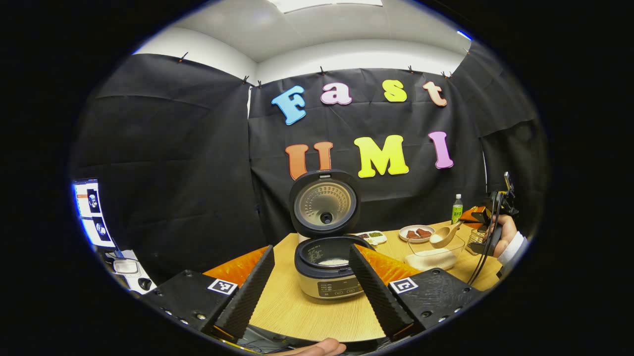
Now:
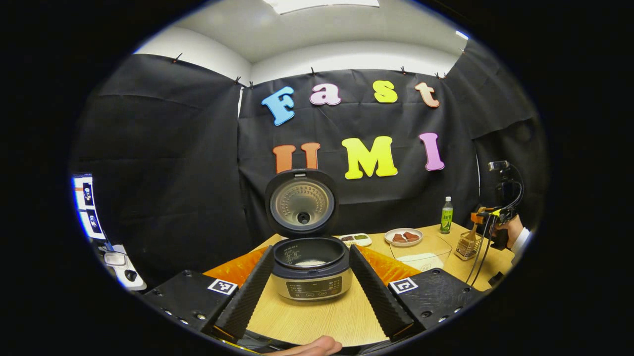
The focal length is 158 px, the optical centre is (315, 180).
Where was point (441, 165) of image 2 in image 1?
[450, 163]
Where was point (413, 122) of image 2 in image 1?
[423, 121]
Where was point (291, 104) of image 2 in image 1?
[302, 103]
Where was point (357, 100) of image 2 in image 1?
[368, 99]
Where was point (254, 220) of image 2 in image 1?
[268, 220]
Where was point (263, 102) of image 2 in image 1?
[273, 101]
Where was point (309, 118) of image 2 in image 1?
[321, 118]
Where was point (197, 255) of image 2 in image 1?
[211, 258]
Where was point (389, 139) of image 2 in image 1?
[400, 138]
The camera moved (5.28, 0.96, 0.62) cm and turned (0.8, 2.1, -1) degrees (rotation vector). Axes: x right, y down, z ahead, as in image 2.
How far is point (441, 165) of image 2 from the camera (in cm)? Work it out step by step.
Match in image 1: (450, 163)
Lens distortion: too large to triangulate
Depth ≈ 83.6 cm
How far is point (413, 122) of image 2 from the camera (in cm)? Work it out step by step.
Match in image 1: (423, 121)
Lens distortion: too large to triangulate
Depth ≈ 90.5 cm
